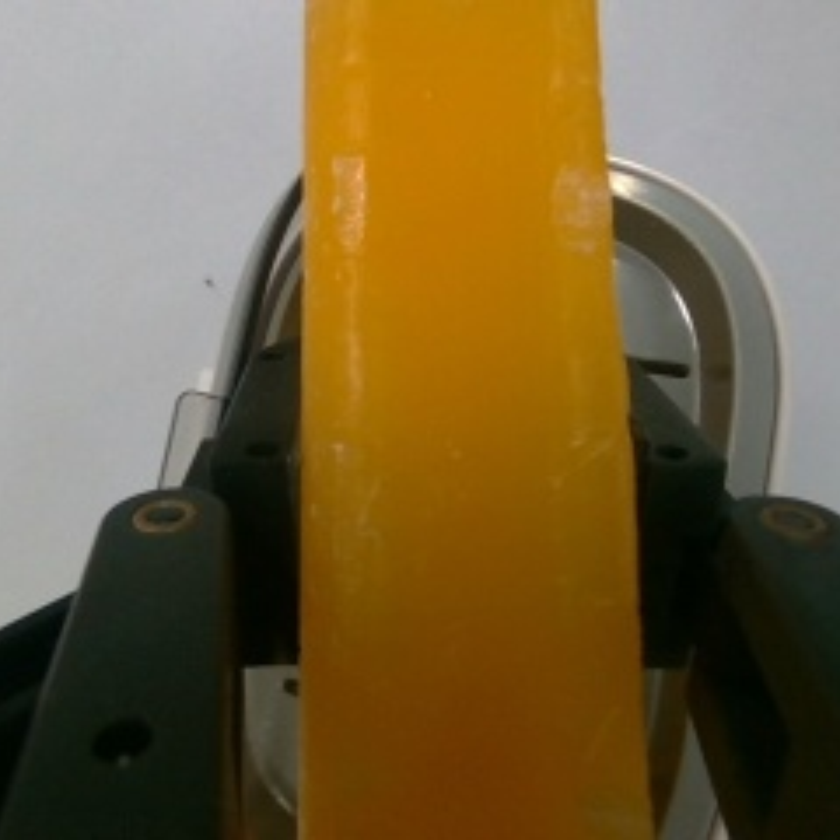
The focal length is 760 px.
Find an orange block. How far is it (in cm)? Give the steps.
Pixel: (456, 435)
Opposite edges: (302, 421), (627, 418)
Apparent size = sqrt((627 - 302)^2 + (421 - 418)^2) = 325 px
Real size ≈ 3.2 cm
Depth = focal length * real size / apparent size = 760 * 3.2 / 325 = 7.5 cm
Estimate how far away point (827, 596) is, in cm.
6.5
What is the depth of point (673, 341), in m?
0.162
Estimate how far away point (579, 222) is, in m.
0.080
